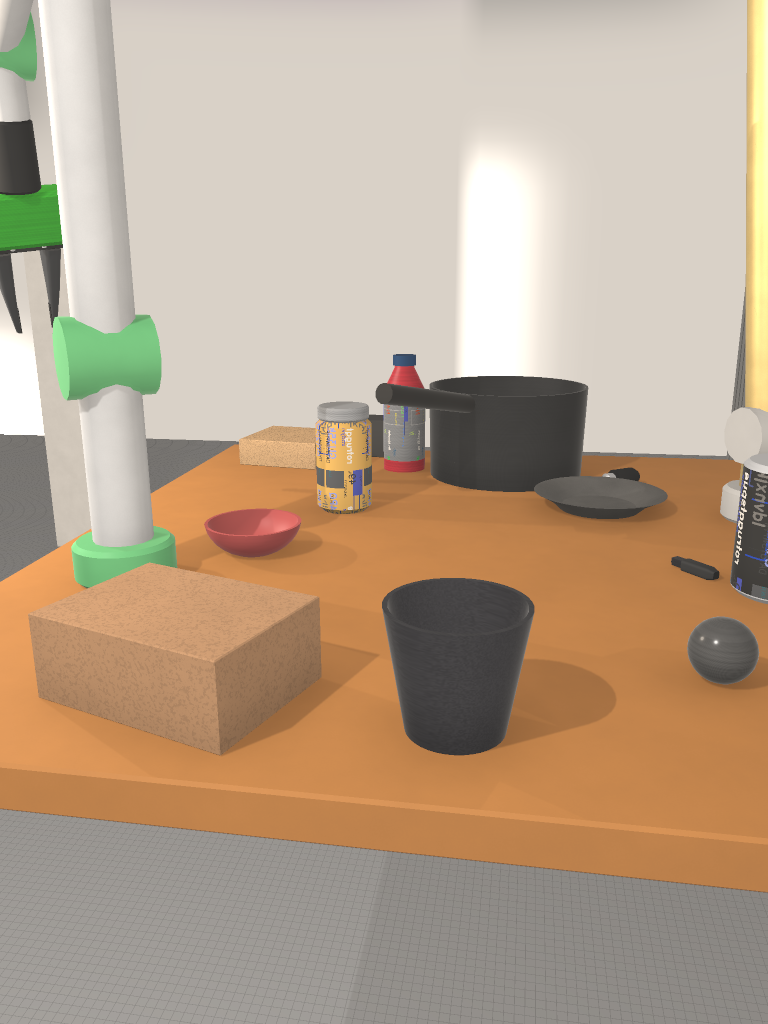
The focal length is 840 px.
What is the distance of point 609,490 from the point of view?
98.1cm

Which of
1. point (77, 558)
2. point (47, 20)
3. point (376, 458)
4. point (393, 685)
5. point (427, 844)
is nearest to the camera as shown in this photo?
point (427, 844)

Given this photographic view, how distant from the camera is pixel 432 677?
1.461 feet

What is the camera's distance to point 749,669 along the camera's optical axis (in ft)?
1.721

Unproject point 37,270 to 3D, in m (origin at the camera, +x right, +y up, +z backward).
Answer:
(-1.310, 0.913, -3.190)

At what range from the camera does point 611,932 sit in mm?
1458

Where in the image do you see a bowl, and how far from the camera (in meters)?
[253,526], 0.834 meters

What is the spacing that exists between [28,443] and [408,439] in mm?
5132

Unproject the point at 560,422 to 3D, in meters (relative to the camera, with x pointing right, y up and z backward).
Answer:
(0.210, 0.106, -1.001)

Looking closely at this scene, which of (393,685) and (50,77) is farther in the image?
(50,77)

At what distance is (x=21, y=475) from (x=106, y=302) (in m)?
4.476

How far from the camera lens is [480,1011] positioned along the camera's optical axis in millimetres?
1304

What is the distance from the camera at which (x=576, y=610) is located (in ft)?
2.165

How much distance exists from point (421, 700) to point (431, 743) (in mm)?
28

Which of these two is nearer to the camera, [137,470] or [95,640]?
[95,640]

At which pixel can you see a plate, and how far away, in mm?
(600,496), 975 mm

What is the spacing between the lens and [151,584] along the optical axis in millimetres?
557

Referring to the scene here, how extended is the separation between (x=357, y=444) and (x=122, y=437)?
0.933 ft

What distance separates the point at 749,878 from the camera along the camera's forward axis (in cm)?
40.0
